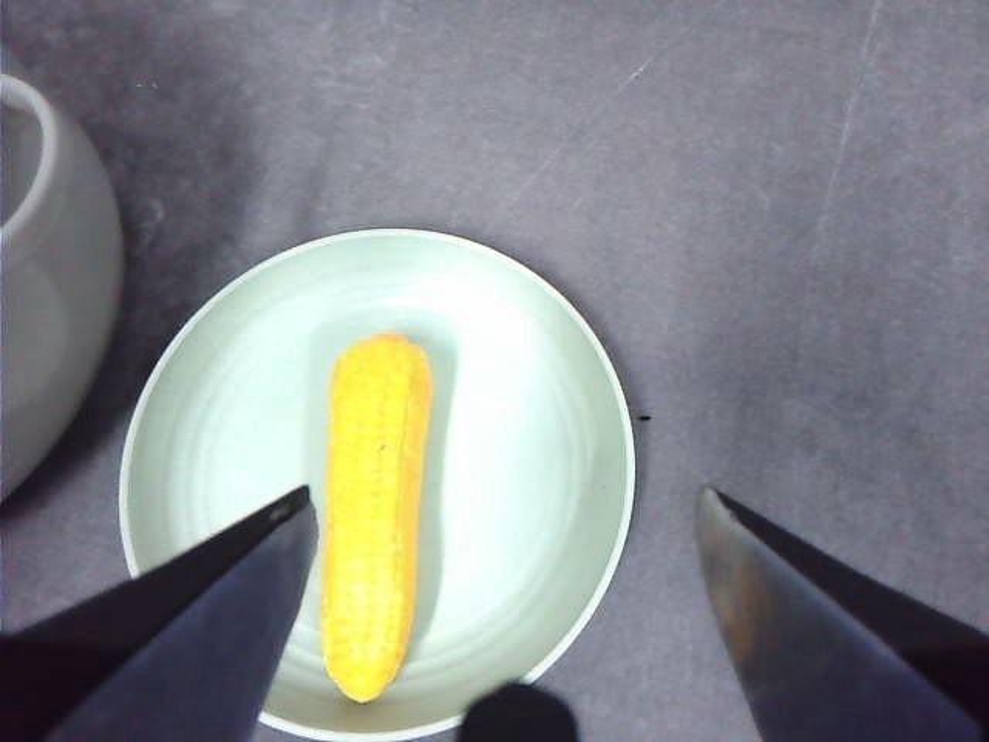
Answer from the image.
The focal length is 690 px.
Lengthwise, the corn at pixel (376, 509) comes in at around 14 cm.
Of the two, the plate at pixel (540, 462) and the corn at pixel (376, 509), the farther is the plate.
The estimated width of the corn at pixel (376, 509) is 4 cm.
